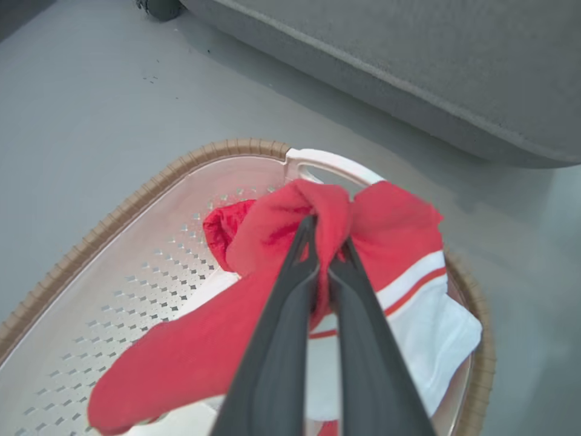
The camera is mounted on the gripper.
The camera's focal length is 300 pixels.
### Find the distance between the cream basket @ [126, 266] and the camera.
8 in

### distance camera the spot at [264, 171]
9 in

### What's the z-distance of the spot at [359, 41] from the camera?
10 in

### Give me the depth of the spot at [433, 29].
8 in

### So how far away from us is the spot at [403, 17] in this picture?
9 in

